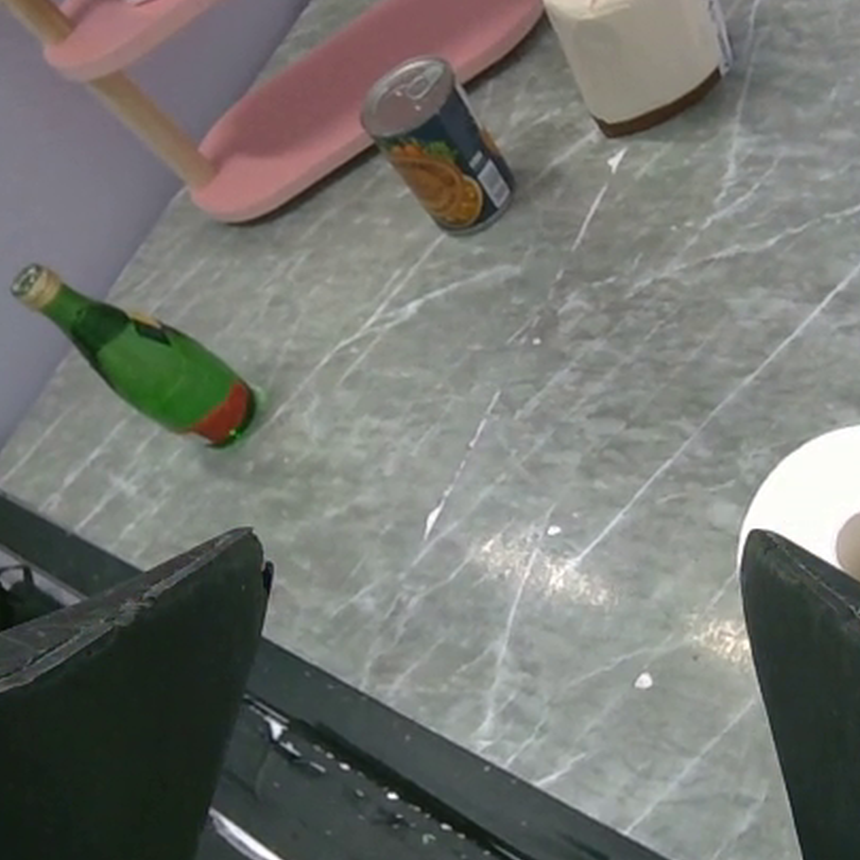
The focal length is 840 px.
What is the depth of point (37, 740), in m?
0.08
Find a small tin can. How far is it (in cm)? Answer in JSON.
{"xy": [421, 124], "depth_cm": 56.5}
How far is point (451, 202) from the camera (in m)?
0.62
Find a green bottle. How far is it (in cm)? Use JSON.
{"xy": [147, 362], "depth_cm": 58.0}
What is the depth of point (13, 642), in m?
0.09
